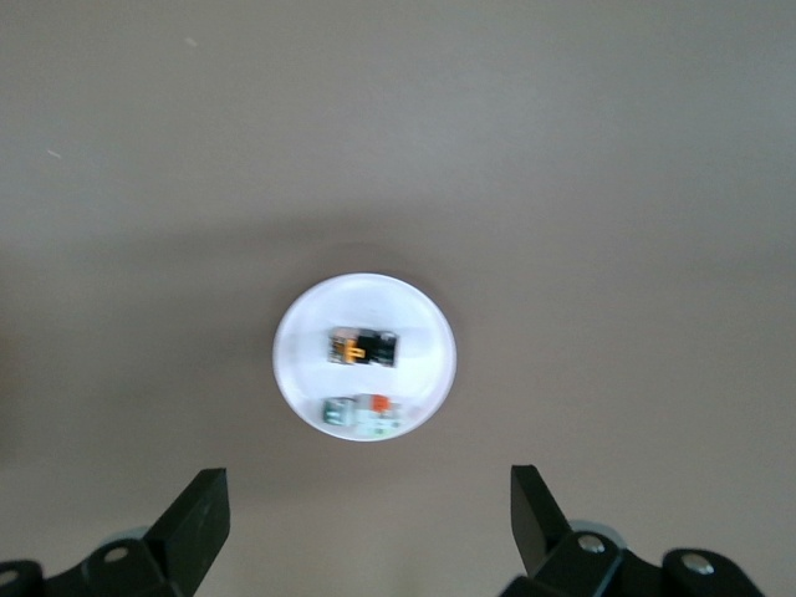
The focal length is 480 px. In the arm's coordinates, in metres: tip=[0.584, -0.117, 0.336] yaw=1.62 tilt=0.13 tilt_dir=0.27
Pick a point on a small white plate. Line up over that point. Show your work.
Small white plate: at (368, 301)
Spot straight below the gripper: (377, 281)
Error right in the image: about -0.009 m
Error up in the image: about -0.022 m
Image right, in the arm's axes = (cos(yaw), sin(yaw)) = (cos(1.62), sin(1.62)) = (-0.049, 0.999)
Image up, in the arm's axes = (-sin(yaw), cos(yaw)) = (-0.999, -0.049)
Move = error right * image right + error up * image up = -0.009 * (-0.049, 0.999) + (-0.022) * (-0.999, -0.049) = (0.022, -0.008) m
Target = tip + move = (0.584, -0.117) + (0.022, -0.008) = (0.606, -0.125) m
Distance to move = sqrt(0.022^2 + (-0.008)^2) = 0.023 m
Lined up to begin with (within 0.02 m)? 0.023 >= 0.02, so no
